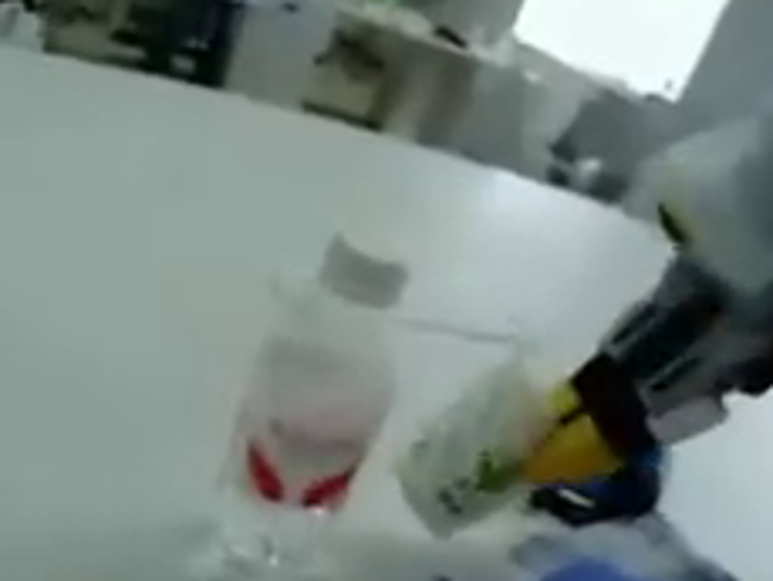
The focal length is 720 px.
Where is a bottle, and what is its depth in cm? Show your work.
Position in the image: (322, 383)
Opposite edges: (247, 396), (370, 445)
Apparent span = sqrt((370 - 247)**2 + (445 - 396)**2) = 132 px
Actual span ~ 5.3 cm
Depth = focal length * actual span / apparent span = 720 * 5.3 / 132 = 28.9 cm
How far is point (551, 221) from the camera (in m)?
1.133
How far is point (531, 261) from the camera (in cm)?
90.7
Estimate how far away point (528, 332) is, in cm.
71.0
